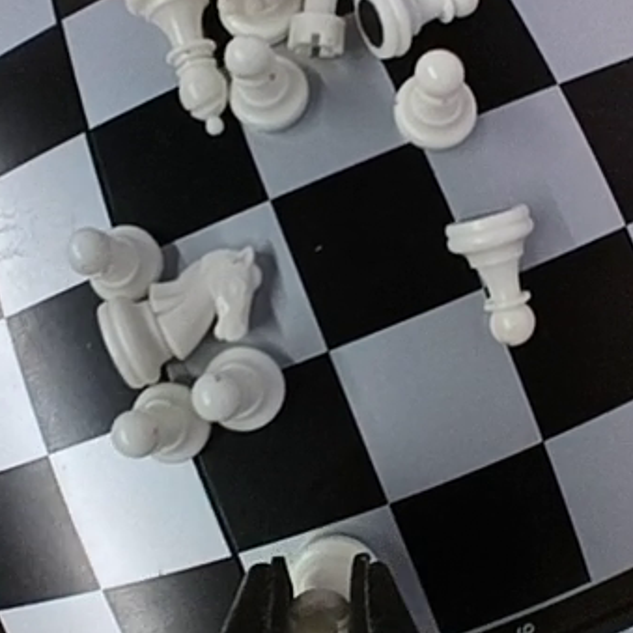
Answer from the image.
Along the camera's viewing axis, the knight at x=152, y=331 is 4 in out.
